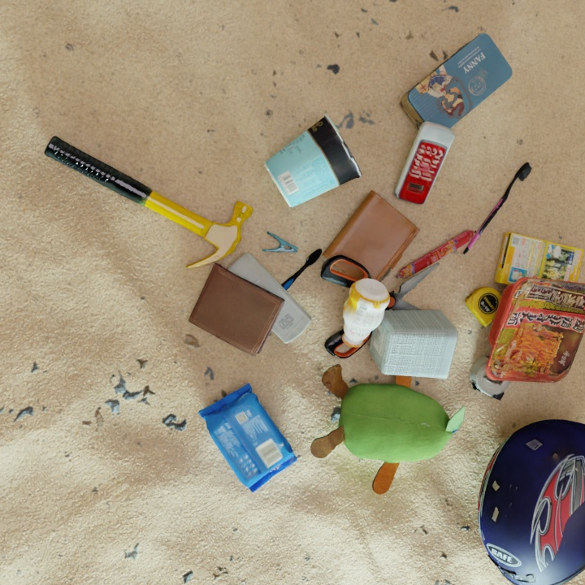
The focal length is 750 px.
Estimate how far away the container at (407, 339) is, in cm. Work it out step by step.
Edge pixels: (368, 344), (456, 344)
True size: about 13.8 cm
Size in pixels = 456 - 368 = 88 px
Depth = focal length * true size / size in pixels = 750 * 13.8 / 88 = 117.6 cm
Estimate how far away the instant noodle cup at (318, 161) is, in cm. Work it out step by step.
Edge pixels: (275, 185), (346, 144)
True size: about 12.3 cm
Size in pixels = sqrt((346 - 275)^2 + (185 - 144)^2) = 82 px
Depth = focal length * true size / size in pixels = 750 * 12.3 / 82 = 112.5 cm
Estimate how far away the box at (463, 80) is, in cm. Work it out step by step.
Edge pixels: (413, 123), (500, 52)
True size: about 17.9 cm
Size in pixels = sqrt((500 - 413)^2 + (123 - 52)^2) = 112 px
Depth = focal length * true size / size in pixels = 750 * 17.9 / 112 = 119.9 cm
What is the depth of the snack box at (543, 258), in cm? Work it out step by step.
Edge pixels: (499, 257), (578, 275)
True size: about 13.8 cm
Size in pixels = sqrt((578 - 499)^2 + (275 - 257)^2) = 81 px
Depth = focal length * true size / size in pixels = 750 * 13.8 / 81 = 127.8 cm
